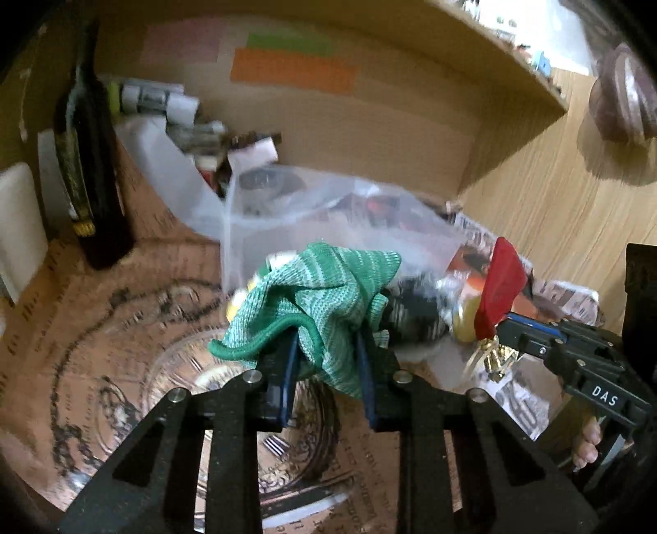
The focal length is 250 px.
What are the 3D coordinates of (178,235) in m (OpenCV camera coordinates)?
(-0.163, -0.033, 0.241)

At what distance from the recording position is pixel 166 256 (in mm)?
239

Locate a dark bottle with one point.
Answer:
(90, 173)

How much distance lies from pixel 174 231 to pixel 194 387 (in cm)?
17.3

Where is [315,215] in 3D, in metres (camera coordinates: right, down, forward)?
(-0.019, -0.076, 0.380)

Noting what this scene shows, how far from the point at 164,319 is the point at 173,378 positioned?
0.06 m

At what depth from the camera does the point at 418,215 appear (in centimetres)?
33.8

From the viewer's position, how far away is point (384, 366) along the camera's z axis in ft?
0.27

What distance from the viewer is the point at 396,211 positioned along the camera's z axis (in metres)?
0.39

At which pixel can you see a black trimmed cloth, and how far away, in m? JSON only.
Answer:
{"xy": [415, 316], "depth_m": 0.158}

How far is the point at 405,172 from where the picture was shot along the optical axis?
1.598ft

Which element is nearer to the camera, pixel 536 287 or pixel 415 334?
pixel 415 334

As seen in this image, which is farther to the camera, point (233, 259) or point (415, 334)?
point (233, 259)

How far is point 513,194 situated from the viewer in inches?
14.88

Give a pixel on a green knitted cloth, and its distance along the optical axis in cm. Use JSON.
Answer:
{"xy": [316, 288], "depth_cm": 10.3}

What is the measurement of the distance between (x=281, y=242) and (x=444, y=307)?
0.15m

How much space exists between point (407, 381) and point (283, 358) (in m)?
0.04

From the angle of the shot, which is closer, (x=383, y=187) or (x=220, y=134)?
(x=220, y=134)

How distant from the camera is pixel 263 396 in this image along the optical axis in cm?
7.1

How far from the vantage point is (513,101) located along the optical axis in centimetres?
32.6
